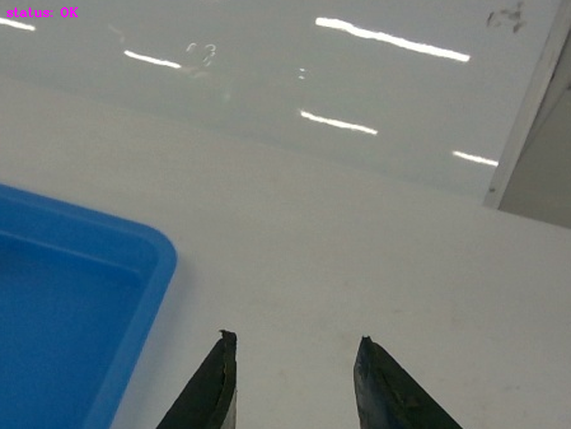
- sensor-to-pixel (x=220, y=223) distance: 46.0 centimeters
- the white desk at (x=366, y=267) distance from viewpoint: 46.6 centimeters
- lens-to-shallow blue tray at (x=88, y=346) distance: 32.6 centimeters
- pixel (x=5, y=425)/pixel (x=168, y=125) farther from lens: pixel (x=168, y=125)
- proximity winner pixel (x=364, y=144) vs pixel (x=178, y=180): pixel (x=178, y=180)
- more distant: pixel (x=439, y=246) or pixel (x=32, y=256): pixel (x=439, y=246)
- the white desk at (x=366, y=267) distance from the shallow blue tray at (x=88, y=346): 24.9 centimeters
